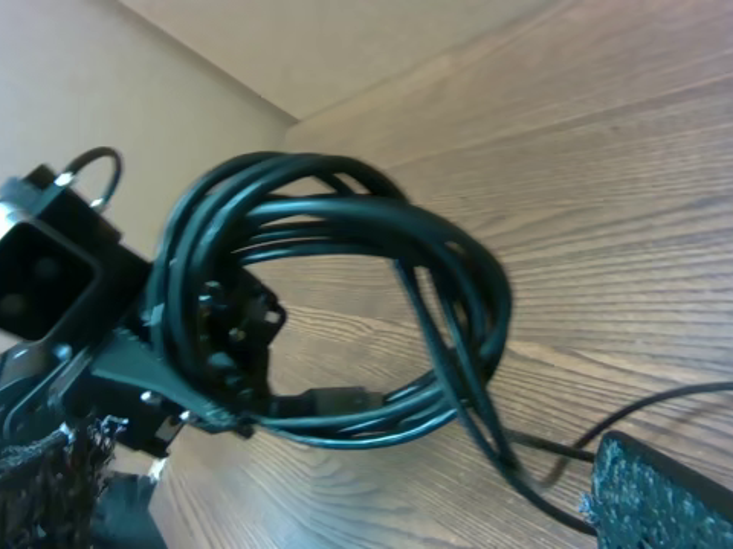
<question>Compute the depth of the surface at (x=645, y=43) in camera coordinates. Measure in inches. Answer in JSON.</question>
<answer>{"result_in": 16.8}</answer>
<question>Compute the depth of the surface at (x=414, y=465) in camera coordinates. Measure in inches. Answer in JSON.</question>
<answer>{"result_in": 17.9}</answer>
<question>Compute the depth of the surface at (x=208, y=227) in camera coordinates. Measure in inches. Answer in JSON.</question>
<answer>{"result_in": 5.7}</answer>
